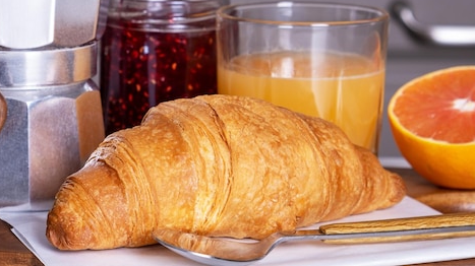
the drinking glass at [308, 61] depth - 76.5 centimetres
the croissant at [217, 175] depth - 68.0 centimetres
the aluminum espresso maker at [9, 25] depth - 71.5 centimetres
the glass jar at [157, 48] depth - 78.4 centimetres
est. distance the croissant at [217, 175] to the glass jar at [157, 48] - 12.1 centimetres
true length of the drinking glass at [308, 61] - 8.7 centimetres
